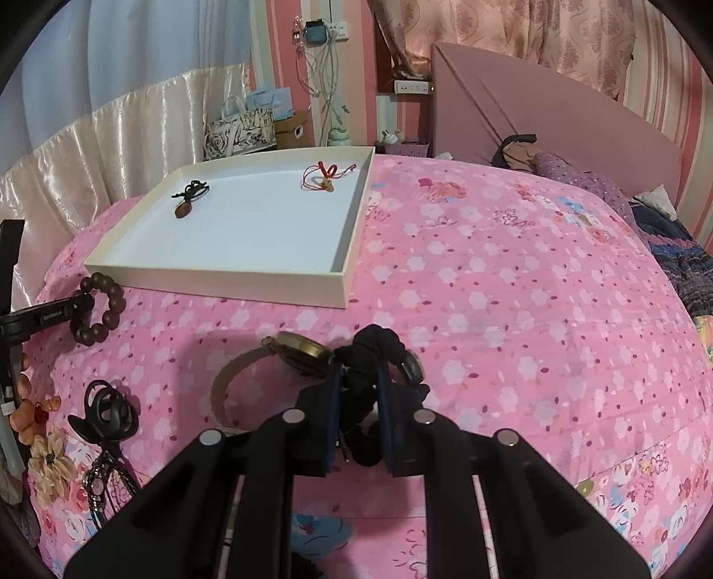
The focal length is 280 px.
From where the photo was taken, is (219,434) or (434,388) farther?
(434,388)

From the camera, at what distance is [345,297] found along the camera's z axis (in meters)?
0.186

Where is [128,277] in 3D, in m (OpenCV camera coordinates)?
(-0.234, -0.015, 0.208)

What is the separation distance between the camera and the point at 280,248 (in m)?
0.243

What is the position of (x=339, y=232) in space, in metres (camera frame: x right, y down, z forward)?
(-0.017, -0.056, 0.253)

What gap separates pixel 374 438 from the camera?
0.373 feet

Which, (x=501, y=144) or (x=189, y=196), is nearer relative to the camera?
(x=189, y=196)

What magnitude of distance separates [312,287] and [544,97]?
135.2cm

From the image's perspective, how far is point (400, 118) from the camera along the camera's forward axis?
3.424 feet

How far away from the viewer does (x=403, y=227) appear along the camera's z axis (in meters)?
0.255

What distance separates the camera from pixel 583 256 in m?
0.207

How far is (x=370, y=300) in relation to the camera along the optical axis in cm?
20.0

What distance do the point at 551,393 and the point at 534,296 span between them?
8.0 centimetres

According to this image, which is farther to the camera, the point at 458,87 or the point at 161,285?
the point at 458,87

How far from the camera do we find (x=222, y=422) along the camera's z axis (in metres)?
0.136

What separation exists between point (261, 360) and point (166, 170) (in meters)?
0.747

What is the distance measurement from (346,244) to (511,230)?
164 mm

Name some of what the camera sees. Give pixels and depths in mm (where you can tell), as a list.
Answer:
- tan strap (308,351): 135 mm
- tray (214,278): 187 mm
- bracelet (104,307)
- black twisted fabric band (374,340)
- pink headboard (534,111): 815 mm
- black hair clip (104,414)
